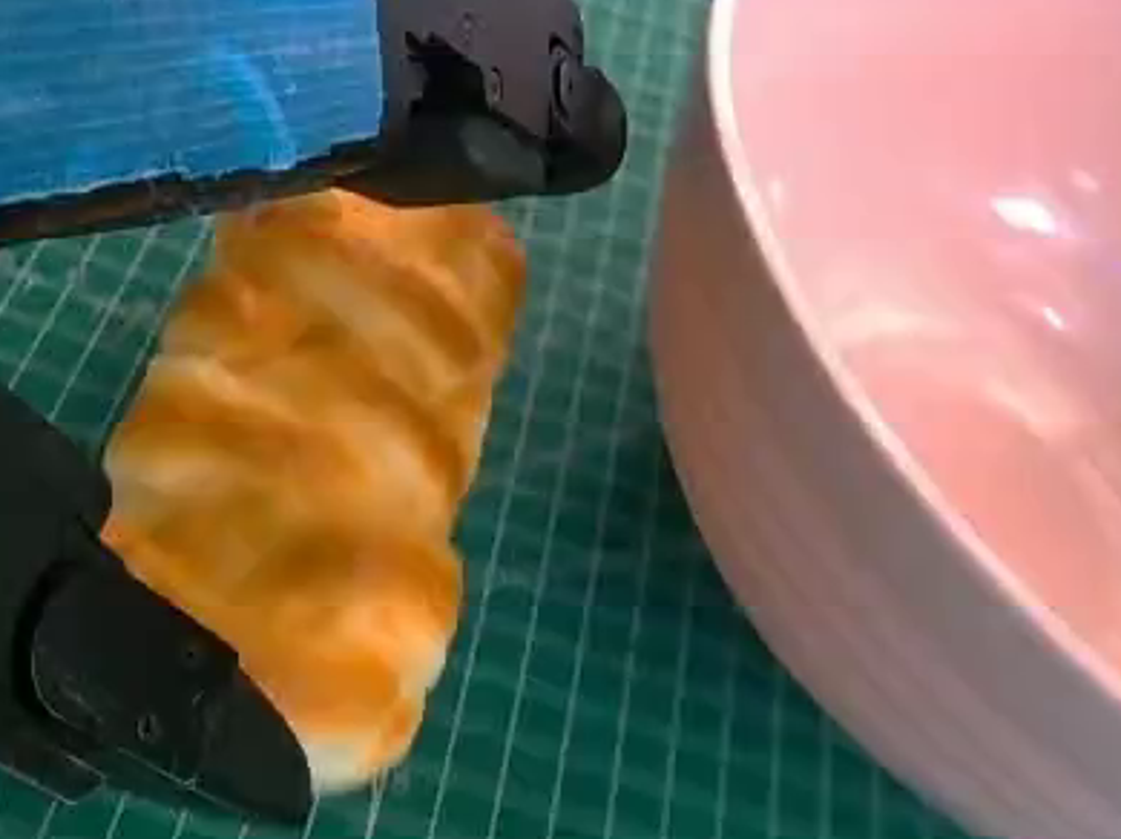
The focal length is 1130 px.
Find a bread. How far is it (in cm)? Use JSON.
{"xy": [317, 449], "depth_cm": 16.9}
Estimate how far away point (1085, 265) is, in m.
0.258
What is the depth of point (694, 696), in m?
0.209
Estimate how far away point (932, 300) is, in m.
0.259
